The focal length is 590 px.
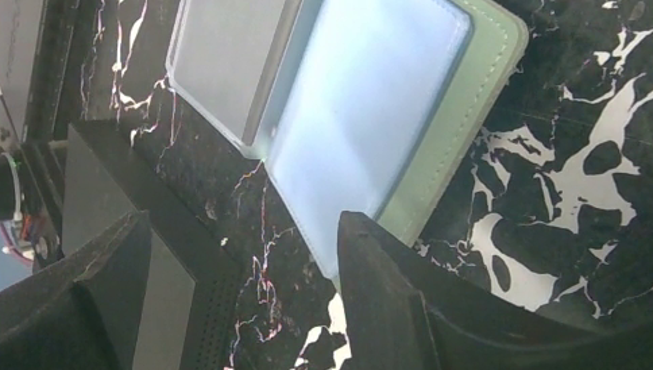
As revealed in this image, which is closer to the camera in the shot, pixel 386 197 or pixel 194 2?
pixel 386 197

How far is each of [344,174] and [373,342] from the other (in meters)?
0.08

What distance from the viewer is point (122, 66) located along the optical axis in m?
0.33

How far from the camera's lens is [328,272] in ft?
0.60

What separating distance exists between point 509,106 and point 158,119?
0.20 m

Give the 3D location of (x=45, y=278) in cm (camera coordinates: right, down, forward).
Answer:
(-4.8, 1.6, 9.5)

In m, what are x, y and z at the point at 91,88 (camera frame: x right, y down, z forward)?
(-0.158, -0.065, 0.374)

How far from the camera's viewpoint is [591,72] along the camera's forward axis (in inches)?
5.73

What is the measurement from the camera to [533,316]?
80mm

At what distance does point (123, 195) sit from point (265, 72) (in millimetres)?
130

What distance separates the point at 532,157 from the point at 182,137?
18.3 cm

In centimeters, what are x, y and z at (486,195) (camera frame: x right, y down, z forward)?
(4.4, 0.3, 17.2)

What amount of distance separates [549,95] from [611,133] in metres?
0.02

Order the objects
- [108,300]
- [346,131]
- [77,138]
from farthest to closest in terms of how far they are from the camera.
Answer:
[77,138] → [346,131] → [108,300]

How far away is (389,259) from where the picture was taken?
0.10 m

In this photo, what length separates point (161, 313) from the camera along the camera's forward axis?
28.4 centimetres

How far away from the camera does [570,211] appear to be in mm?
156

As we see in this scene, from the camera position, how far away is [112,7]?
1.083 ft

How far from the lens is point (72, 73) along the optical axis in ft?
1.30

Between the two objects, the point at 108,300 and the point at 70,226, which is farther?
the point at 70,226

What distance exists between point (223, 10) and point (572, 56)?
0.12m

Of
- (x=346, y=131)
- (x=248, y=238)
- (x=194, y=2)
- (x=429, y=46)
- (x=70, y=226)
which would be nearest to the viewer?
(x=429, y=46)

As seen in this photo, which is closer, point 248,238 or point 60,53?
point 248,238
